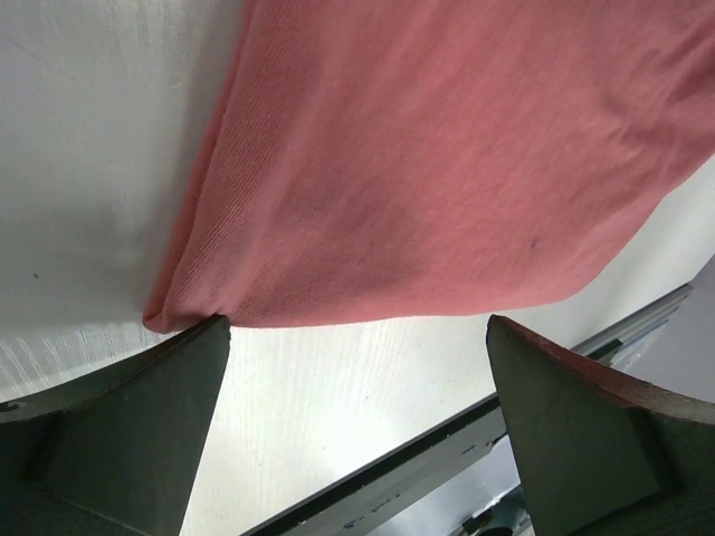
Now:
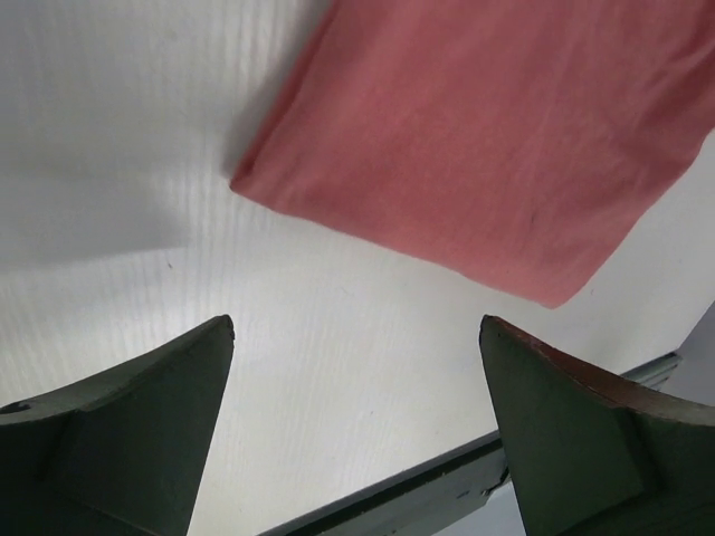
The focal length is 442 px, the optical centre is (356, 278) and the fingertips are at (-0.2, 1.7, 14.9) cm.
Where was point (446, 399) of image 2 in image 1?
[451, 370]
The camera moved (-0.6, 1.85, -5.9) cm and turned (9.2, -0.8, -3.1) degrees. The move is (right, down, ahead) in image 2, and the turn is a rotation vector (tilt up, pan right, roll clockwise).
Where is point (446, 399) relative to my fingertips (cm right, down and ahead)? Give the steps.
In image 1: (451, 370)
Lens distortion: small
Without the rotation = (451, 370) rotated by (-9.2, 0.8, 3.1) degrees = (455, 453)
Disparity in y = 453 - 399 = 54 px
Pixels from centre = 453 - 278 = 175 px
Depth = (focal length * move down - pixels from centre * move ahead) / disparity = (442 * 1.85 - 175 * (-5.9)) / 54 = (817.7 - (-1032.5)) / 54 = 1850.2 / 54 = 34.3 cm
Right of the camera = (x - centre x) * depth / focal length = (446 - 356) * 34.3 / 442 = 7.0 cm
Down from the camera = (y - centre y) * depth / focal length = (399 - 278) * 34.3 / 442 = 9.4 cm
Offset = (right, down, depth) - fingertips = (7.0, 9.4, 34.3) - (-0.2, 1.7, 14.9) = (7.2, 7.7, 19.4) cm
Between the fingers? no
